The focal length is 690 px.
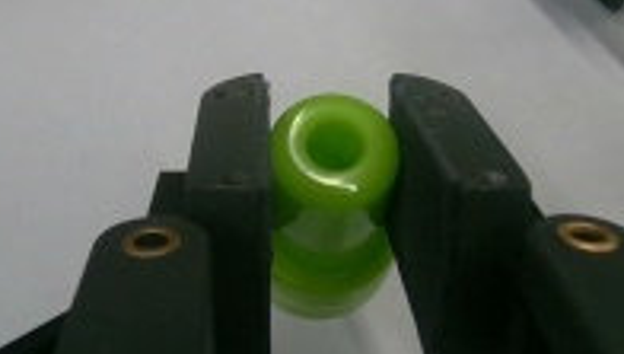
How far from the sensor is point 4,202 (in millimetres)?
159

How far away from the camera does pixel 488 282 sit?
80 mm

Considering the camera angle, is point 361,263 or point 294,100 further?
point 294,100

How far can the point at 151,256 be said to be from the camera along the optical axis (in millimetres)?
69

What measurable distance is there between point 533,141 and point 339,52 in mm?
52

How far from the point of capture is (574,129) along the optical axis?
0.161m

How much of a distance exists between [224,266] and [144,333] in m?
0.020

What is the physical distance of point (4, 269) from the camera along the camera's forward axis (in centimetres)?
15.1

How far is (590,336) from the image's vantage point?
0.060m

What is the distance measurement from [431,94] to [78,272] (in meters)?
0.091

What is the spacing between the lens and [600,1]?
17.9 centimetres

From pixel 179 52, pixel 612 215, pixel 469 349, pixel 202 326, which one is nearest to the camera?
pixel 202 326

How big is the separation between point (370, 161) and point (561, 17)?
0.353ft

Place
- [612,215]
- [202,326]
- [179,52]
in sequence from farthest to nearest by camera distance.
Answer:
[179,52] → [612,215] → [202,326]

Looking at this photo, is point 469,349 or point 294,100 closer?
point 469,349

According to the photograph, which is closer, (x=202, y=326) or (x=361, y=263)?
(x=202, y=326)

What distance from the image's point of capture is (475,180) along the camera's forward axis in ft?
0.251

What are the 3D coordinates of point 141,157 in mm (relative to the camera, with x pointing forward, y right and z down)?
(163, -41, -5)

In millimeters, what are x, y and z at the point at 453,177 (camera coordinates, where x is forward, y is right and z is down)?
(77, 15, 0)

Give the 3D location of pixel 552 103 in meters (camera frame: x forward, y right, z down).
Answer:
(0.164, 0.056, -0.017)

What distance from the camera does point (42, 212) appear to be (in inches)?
6.20

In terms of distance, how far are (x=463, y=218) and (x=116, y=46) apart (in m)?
0.131

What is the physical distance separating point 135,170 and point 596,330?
0.122 m
